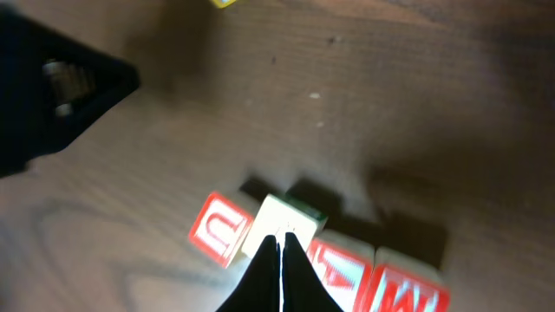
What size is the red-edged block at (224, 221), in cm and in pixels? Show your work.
Real size: about 3.2 cm
Edge pixels: (205, 252), (235, 204)
Apparent size = sqrt((235 - 205)^2 + (252 - 204)^2) = 57 px
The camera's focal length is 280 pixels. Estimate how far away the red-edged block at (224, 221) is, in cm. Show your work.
Depth = focal length * real size / apparent size = 280 * 3.2 / 57 = 15.7 cm
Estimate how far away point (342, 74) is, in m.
0.167
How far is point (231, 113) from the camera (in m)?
0.190
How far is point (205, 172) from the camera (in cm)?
19.3
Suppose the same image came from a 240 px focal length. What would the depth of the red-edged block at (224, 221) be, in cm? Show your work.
Depth = focal length * real size / apparent size = 240 * 3.2 / 57 = 13.5 cm
